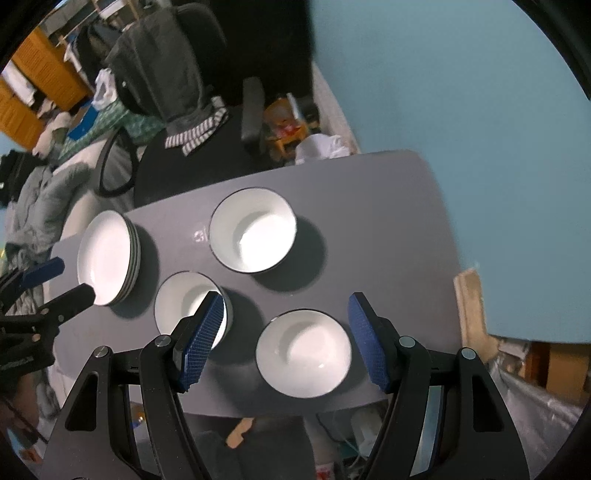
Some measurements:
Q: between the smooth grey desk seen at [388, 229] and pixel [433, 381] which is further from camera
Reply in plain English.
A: Of the smooth grey desk seen at [388, 229] and pixel [433, 381], the camera is farther from the smooth grey desk seen at [388, 229].
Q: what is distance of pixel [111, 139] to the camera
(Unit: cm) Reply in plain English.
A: Relative to the camera, pixel [111, 139] sits at a depth of 55.2 cm.
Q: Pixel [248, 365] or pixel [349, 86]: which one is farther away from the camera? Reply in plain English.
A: Of the two, pixel [248, 365] and pixel [349, 86], the farther is pixel [349, 86].
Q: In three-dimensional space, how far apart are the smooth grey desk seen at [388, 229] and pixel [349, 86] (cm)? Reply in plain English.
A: The Euclidean distance from the smooth grey desk seen at [388, 229] to pixel [349, 86] measures 49.3 cm.
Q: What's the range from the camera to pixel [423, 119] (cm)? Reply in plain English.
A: The camera's distance to pixel [423, 119] comes out to 28.4 cm.
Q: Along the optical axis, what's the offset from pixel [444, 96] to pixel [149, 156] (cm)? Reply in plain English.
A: The additional distance from the camera to pixel [149, 156], beyond pixel [444, 96], is 47.1 cm.
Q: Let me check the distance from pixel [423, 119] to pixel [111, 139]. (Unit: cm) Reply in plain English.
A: Taking depth into account, pixel [423, 119] and pixel [111, 139] are 87.5 cm apart.
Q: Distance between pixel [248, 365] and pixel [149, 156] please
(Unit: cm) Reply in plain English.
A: Between pixel [248, 365] and pixel [149, 156], the distance is 76.3 cm.
